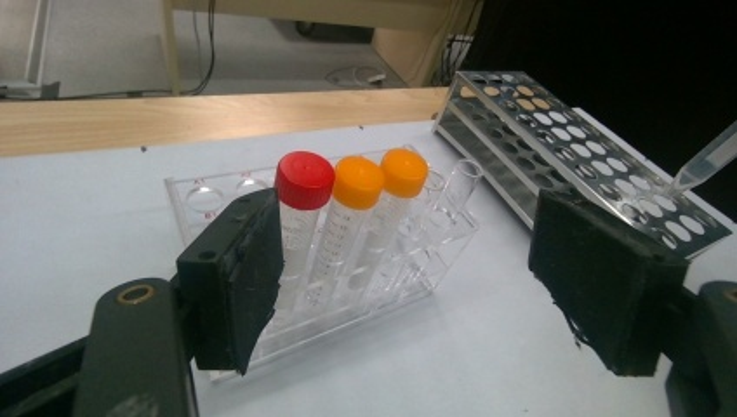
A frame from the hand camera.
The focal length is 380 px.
Right or left? Which way must the metal rack @ [558, 131] be moved for it to appear horizontally centred in the photo? Answer: left
The red-capped tube: which way does the metal rack @ [558, 131] have to move to get there, right or left? Answer: left
Is the width of the red-capped tube shorter than 0.031 m? Answer: Yep
If a person carried the metal rack @ [558, 131] to the red-capped tube, would they be moving it farther from the camera or closer to the camera? Answer: closer
